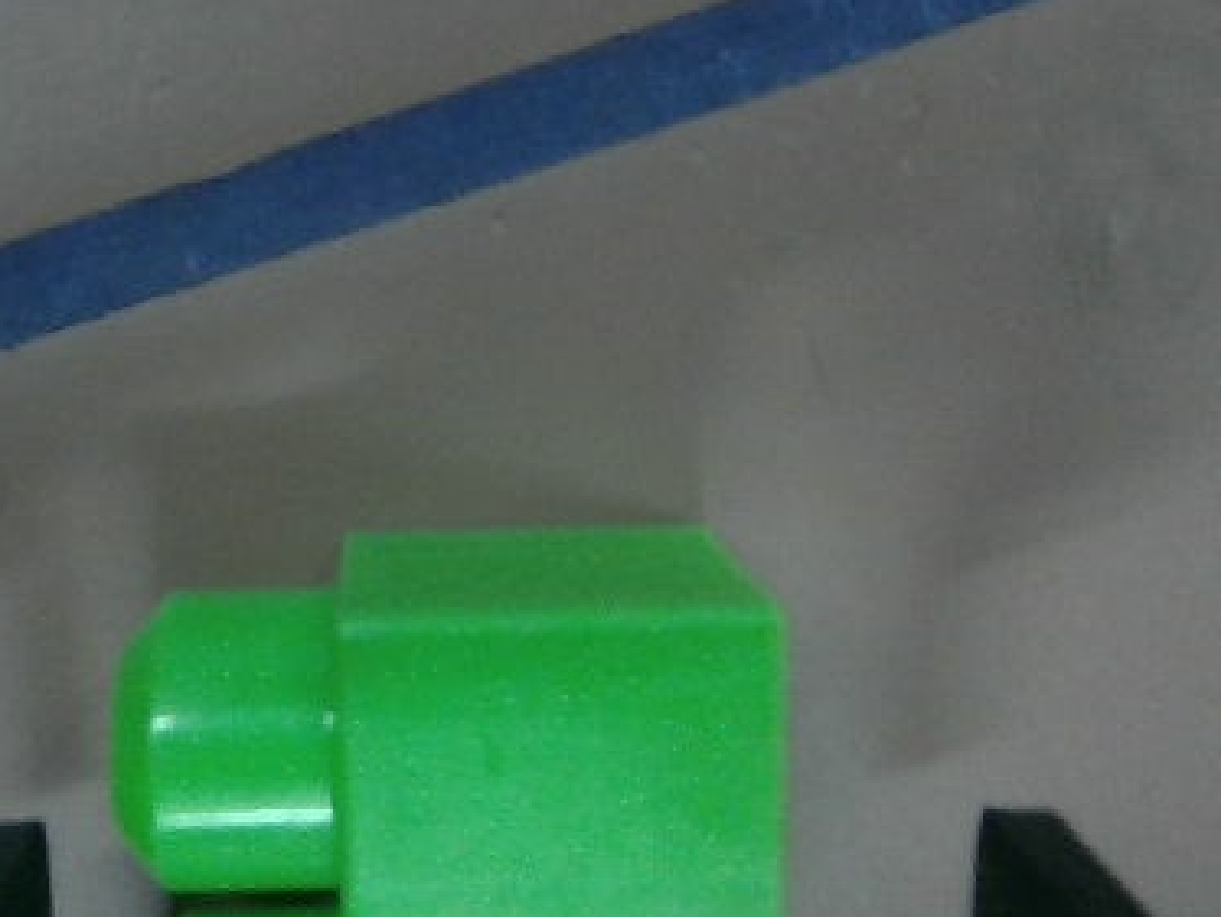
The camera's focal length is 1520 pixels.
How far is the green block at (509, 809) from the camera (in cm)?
13.3
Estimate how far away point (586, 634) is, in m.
0.125
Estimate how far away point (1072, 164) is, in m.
0.155
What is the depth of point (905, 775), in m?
0.161
